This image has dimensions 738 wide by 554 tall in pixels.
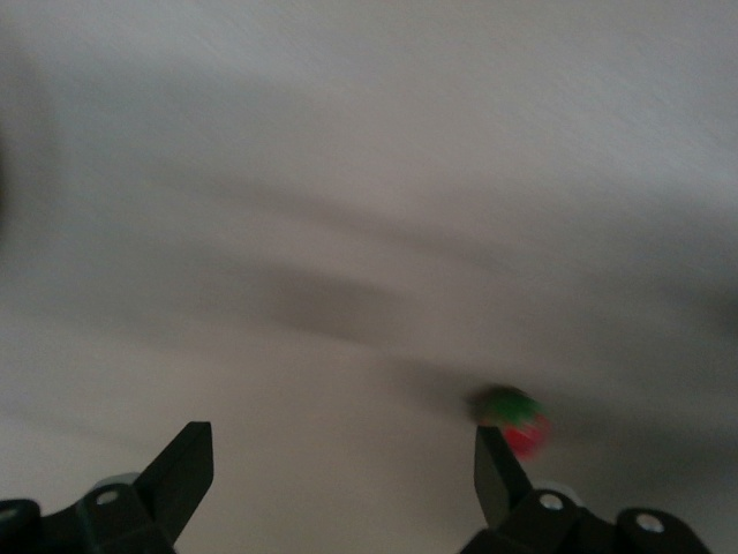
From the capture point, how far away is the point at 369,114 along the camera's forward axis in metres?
0.205

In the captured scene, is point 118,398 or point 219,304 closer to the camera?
point 219,304

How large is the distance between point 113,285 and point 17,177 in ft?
0.238

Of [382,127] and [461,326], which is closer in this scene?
[382,127]

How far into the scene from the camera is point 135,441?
285 millimetres

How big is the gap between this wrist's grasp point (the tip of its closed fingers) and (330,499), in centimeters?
14.2

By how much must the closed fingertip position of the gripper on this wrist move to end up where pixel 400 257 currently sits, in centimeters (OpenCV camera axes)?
(2.4, -7.4, 6.1)

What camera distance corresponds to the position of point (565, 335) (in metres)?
0.230

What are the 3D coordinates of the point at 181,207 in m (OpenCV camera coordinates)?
(-0.098, -0.038, 0.229)

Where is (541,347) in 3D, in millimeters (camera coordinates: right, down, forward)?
(88, 35, 234)

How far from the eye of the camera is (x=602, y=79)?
0.189 metres

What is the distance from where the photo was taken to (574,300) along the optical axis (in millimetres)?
223

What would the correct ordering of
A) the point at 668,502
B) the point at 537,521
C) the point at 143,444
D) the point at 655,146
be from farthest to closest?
the point at 143,444 > the point at 668,502 > the point at 655,146 > the point at 537,521

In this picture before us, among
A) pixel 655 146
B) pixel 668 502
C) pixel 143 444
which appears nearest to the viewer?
pixel 655 146

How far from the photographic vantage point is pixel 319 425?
0.265m

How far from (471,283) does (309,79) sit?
12.4cm

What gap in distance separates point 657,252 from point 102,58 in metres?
0.279

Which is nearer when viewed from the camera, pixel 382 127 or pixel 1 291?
pixel 382 127

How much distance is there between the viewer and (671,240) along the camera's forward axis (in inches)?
8.21

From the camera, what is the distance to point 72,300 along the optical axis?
256mm

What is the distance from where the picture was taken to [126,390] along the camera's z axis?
0.273m

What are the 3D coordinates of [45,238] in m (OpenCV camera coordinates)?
(-0.180, -0.024, 0.244)

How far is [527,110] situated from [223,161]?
145 mm

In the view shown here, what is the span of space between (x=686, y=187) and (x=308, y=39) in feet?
0.598

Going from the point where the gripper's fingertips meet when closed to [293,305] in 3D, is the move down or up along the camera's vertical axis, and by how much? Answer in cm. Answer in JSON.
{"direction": "up", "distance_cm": 5.0}

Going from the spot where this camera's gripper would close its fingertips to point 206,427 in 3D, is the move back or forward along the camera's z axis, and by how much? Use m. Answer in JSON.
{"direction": "back", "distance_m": 0.018}

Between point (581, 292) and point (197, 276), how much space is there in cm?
20.0
